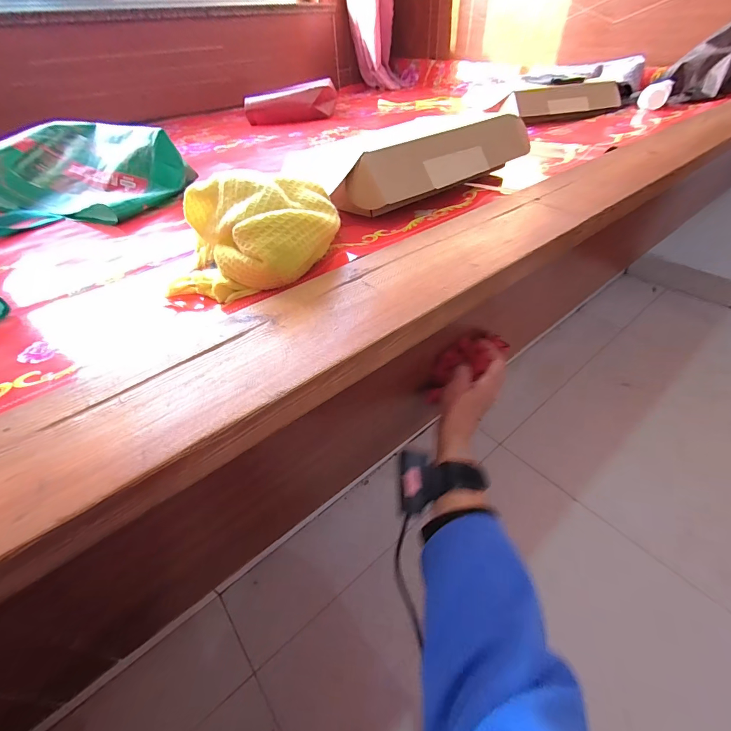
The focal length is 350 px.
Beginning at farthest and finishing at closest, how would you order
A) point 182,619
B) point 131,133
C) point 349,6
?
point 349,6
point 131,133
point 182,619

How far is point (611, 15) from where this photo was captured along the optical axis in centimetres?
123.0

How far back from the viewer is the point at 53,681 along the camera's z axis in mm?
310

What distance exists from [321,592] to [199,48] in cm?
220.0

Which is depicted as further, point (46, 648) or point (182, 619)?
point (182, 619)

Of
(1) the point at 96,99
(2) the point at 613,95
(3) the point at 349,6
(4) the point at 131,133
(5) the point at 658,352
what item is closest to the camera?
(4) the point at 131,133

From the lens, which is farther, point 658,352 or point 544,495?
point 658,352

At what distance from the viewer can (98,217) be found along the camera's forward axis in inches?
28.56

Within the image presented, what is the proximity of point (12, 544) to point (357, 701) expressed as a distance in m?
0.68

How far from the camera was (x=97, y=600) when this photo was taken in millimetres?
295

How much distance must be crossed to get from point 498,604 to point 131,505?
11.67 inches

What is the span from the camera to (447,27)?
1.65 metres

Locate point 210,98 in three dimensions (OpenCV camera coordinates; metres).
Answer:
(-0.775, -1.333, 1.762)

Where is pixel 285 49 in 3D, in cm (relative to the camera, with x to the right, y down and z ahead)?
(-39.7, -155.6, 174.2)

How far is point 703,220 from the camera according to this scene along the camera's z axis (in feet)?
4.37

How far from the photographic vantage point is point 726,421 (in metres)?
1.05

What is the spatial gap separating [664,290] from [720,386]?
20.79 inches

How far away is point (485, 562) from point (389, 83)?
2.15 metres

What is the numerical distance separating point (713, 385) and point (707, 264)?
533 millimetres

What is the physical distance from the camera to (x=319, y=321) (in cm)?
35.5

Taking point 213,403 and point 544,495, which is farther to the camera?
point 544,495

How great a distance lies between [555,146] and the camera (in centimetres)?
76.5

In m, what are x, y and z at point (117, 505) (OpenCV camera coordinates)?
(-0.164, 0.092, 0.233)
